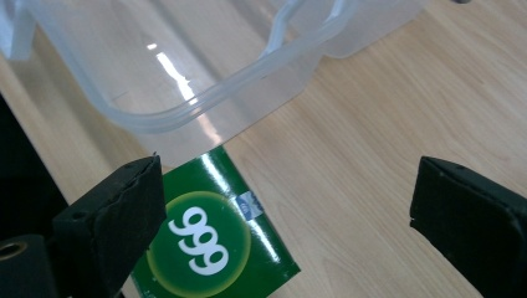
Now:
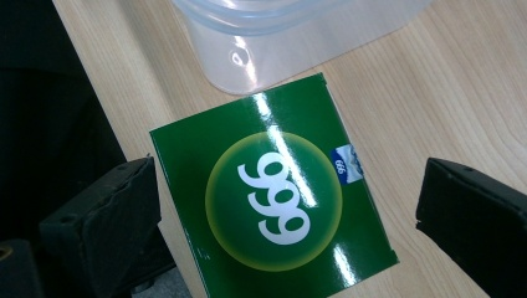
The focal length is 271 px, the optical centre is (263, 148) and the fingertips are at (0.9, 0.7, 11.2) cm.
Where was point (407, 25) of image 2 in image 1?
[303, 90]
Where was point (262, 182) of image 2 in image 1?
[188, 230]
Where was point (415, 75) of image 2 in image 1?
[318, 125]
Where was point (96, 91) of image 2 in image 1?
[58, 185]
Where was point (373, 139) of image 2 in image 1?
[295, 181]
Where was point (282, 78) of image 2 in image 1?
[214, 147]
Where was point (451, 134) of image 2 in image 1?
[356, 165]
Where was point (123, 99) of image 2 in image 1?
[83, 188]
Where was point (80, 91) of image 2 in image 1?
[44, 190]
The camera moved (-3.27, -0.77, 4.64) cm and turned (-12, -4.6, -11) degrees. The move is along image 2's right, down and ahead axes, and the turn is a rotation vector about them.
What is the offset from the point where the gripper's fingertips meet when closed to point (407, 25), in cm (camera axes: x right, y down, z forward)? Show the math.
In image 1: (303, 90)
Lens distortion: small
Corrected for the turn = (303, 90) rotated by (12, 4.6, 11) degrees = (346, 38)
Shift in x = 346 - 407 = -61 px
Pixels from centre = 346 - 263 = 83 px
Depth = (focal length · move right - pixels from centre · move ahead) / shift = (271 · (-3.27) - 83 · 4.64) / (-61) = (-886.17 - 385.12) / (-61) = -1271.29 / (-61) = 20.8 cm
Right of the camera ≈ 11.2 cm
Down from the camera ≈ -9.6 cm
From the fingertips = (right, down, depth) - fingertips = (11.2, -9.6, 20.8) - (0.9, 0.7, 11.2) = (10.3, -10.3, 9.6) cm
Is that point where the fingertips would close? no
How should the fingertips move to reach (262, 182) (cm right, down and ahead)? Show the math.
In image 1: (188, 230)
Lens distortion: small
Corrected for the turn = (188, 230) rotated by (12, 4.6, 11) degrees = (205, 158)
Shift in x = 205 - 262 = -57 px
Pixels from centre = 205 - 263 = -58 px
Depth = (focal length · move right - pixels from centre · move ahead) / shift = (271 · (-3.27) - (-58) · 4.64) / (-57) = (-886.17 - (-269.12)) / (-57) = -617.05 / (-57) = 10.8 cm
Right of the camera = (x - centre x) · depth / focal length = (262 - 263) · 10.8 / 271 = 0.0 cm
Down from the camera = (y - centre y) · depth / focal length = (182 - 148) · 10.8 / 271 = 1.4 cm
From the fingertips = (right, down, depth) - fingertips = (0.0, 1.4, 10.8) - (0.9, 0.7, 11.2) = (-0.9, 0.7, -0.4) cm
Is that point where the fingertips would close? yes
